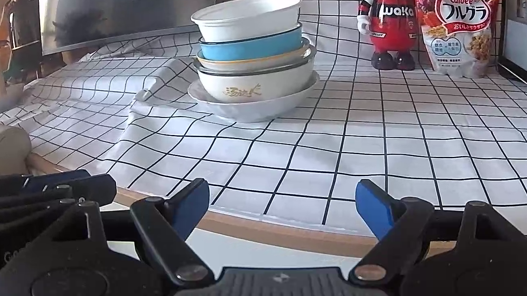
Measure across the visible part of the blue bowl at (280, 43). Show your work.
True size ≈ 12.7 cm
Opposite edges: (202, 52), (301, 37)
Size in pixels = sqrt((301 - 202)^2 + (52 - 37)^2) = 100 px
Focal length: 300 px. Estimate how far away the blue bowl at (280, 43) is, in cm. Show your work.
Depth = focal length * true size / size in pixels = 300 * 12.7 / 100 = 38.1 cm
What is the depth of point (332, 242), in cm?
20.1
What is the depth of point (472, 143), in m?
0.29
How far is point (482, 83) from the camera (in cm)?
48.7
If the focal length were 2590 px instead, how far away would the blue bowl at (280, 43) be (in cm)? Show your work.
Depth = focal length * true size / size in pixels = 2590 * 12.7 / 100 = 328.9 cm
